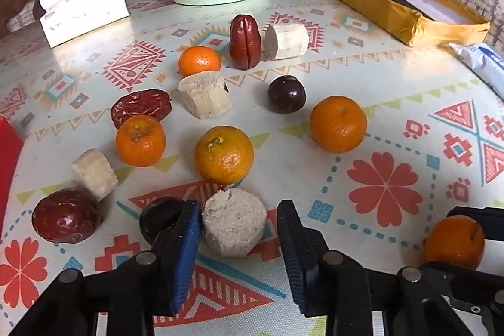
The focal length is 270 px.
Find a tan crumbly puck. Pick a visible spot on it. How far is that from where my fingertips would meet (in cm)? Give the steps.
Where the fingertips would meet: at (239, 207), depth ≈ 13.1 cm
Tan crumbly puck: at (235, 216), depth ≈ 10.7 cm
Ahead = object depth - fingertip depth = 10.7 - 13.1 = -2.4 cm
Right of the fingertips ≈ -0.2 cm
Down from the fingertips ≈ -0.2 cm
Total distance = √(ahead² + right² + down²) = √((-2.4)² + (-0.2)² + (-0.2)²) = 2.4 cm
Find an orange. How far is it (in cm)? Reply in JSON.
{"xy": [337, 119], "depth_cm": 14.5}
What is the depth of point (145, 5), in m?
0.389
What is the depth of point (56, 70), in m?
0.275
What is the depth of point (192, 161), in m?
0.169
